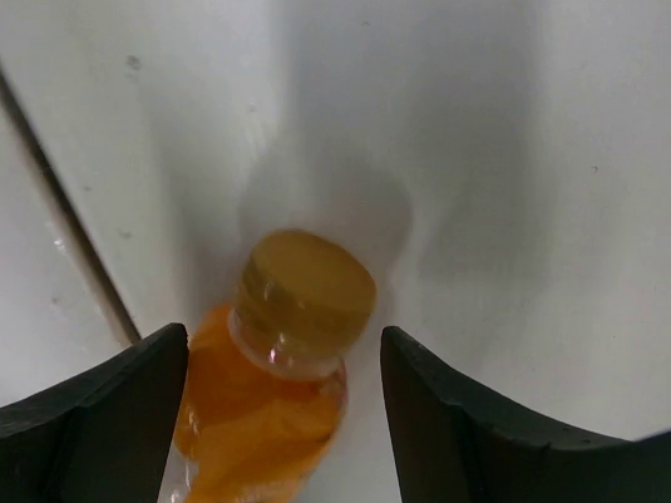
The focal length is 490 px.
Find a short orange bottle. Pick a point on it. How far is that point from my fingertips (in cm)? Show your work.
Where the fingertips would meet: pixel (281, 335), depth: about 14.9 cm
Short orange bottle: pixel (262, 404), depth: about 13.7 cm
Forward = object depth - fingertip depth = 13.7 - 14.9 = -1.2 cm
Right of the fingertips: about -0.5 cm
Down from the fingertips: about 1.8 cm
Total distance = sqrt(forward^2 + right^2 + down^2) = sqrt((-1.2)^2 + (-0.5)^2 + 1.8^2) = 2.2 cm
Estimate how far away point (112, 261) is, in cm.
18.3
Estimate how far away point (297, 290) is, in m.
0.130
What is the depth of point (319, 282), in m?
0.136
